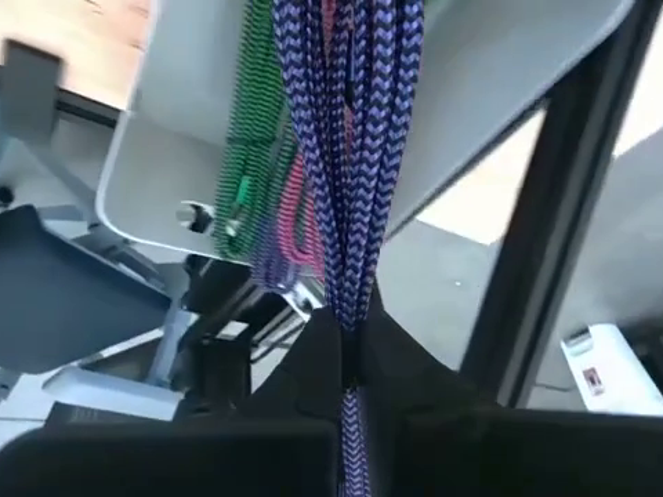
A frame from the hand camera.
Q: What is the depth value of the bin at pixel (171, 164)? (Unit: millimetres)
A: 240 mm
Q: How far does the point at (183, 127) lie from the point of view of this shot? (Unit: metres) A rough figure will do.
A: 0.25 m
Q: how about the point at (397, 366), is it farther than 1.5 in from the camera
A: Yes
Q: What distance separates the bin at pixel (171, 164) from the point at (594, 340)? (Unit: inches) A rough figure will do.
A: 126 in
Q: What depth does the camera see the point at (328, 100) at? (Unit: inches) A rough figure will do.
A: 4 in
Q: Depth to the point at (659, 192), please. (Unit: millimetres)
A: 1885 mm
